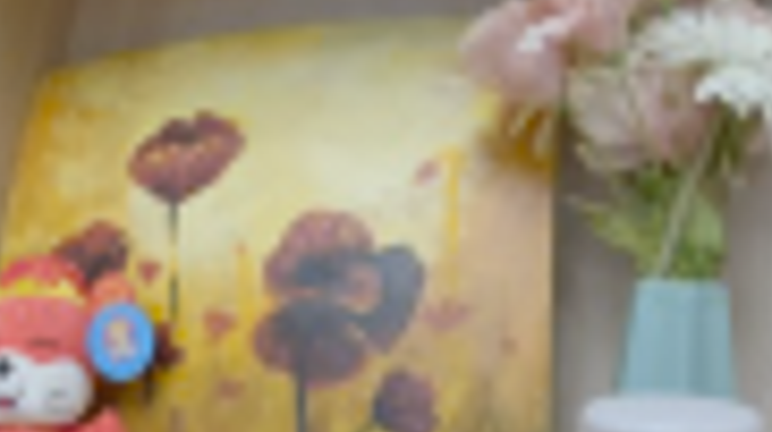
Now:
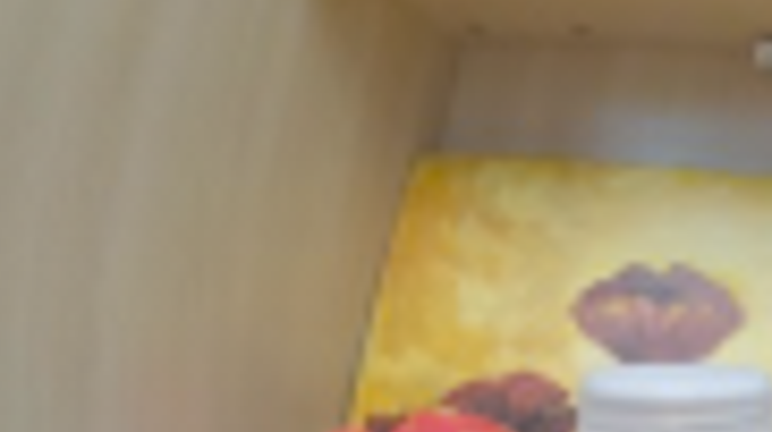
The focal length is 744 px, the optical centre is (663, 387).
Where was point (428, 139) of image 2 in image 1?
[52, 59]
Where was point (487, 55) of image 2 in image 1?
out of view
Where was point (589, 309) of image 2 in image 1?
[139, 162]
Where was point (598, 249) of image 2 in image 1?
[148, 114]
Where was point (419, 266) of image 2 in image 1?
[36, 160]
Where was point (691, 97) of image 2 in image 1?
out of view
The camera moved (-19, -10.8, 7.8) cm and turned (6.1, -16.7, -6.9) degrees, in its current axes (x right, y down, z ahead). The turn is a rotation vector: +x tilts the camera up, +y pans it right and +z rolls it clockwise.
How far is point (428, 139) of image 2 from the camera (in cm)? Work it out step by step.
In image 1: (52, 59)
Lens distortion: too large to triangulate
Estimated depth ≈ 53.9 cm
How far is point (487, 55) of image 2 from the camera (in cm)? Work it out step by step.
In image 1: out of view, so can't triangulate
Estimated depth ≈ 54.8 cm
